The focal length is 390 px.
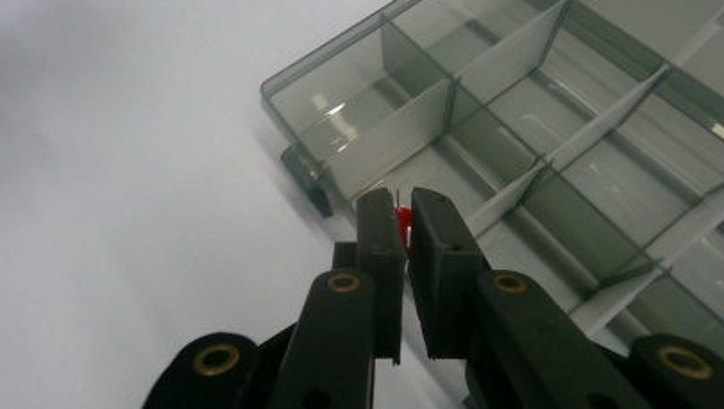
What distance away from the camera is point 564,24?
0.173m

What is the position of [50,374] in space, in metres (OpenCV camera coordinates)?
(-0.134, 0.073, 0.167)

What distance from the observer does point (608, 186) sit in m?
0.170

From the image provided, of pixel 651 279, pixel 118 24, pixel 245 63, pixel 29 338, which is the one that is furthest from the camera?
pixel 118 24

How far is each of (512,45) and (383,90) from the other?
66 mm

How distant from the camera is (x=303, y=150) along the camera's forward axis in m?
0.148

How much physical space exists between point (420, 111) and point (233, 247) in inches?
4.08

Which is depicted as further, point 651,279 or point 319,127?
point 319,127

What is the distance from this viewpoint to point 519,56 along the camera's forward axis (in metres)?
0.173

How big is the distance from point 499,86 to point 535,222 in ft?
0.221

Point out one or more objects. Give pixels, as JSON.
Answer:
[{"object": "small red pushpin", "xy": [403, 220]}]

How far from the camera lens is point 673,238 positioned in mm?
141

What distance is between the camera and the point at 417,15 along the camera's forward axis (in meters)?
0.188

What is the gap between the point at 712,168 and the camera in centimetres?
16.8

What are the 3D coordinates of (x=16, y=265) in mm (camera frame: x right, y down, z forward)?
(-168, 30, 188)

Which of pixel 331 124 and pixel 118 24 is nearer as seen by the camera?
pixel 331 124

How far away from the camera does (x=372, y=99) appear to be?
0.657 ft

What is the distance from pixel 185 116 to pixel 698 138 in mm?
251
